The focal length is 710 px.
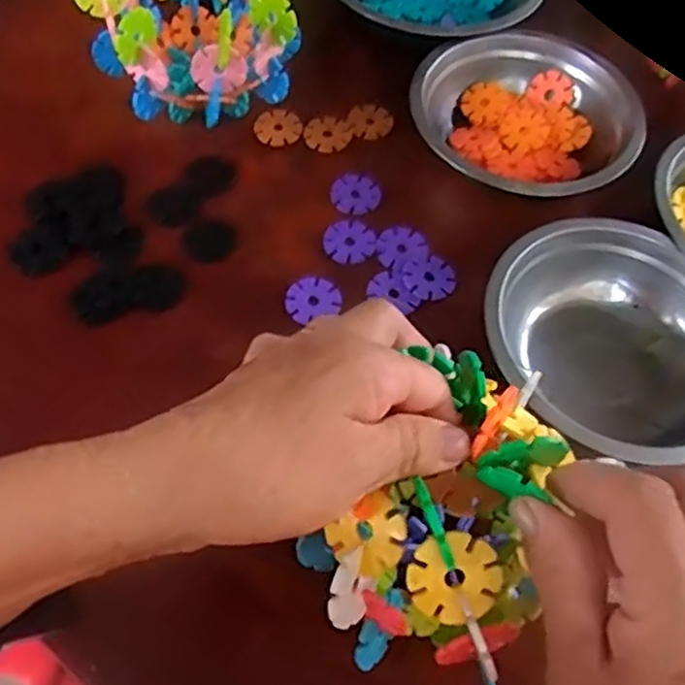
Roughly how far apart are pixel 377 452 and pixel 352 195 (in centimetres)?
26.4

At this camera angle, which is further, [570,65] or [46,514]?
[570,65]

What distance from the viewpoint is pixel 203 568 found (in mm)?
333

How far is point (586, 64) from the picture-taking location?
0.452m

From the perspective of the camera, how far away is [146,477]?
194 millimetres

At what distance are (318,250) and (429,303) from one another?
7.5 centimetres

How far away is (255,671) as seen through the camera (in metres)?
0.319

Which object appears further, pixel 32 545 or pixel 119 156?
pixel 119 156

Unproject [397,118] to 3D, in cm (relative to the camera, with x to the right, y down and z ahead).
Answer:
(3.8, -15.3, 49.0)

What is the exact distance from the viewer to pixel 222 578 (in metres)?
0.332

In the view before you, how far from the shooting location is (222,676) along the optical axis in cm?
31.8

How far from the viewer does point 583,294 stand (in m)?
0.400

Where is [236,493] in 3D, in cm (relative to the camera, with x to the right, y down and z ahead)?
(-2.9, 4.2, 19.8)

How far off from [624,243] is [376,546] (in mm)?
233

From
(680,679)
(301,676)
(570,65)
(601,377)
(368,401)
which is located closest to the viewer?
(680,679)

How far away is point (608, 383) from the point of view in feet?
1.311

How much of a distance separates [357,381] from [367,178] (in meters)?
0.269

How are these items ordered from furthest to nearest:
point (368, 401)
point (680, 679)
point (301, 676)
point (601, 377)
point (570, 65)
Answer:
point (570, 65)
point (601, 377)
point (301, 676)
point (368, 401)
point (680, 679)

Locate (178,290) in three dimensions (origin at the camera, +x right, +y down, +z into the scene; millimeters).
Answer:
(-97, -30, 419)

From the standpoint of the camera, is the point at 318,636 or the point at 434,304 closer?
the point at 318,636

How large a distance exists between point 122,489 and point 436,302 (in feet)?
0.862

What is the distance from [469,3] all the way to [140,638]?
1.615 feet

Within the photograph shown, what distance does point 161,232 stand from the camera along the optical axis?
0.433 meters
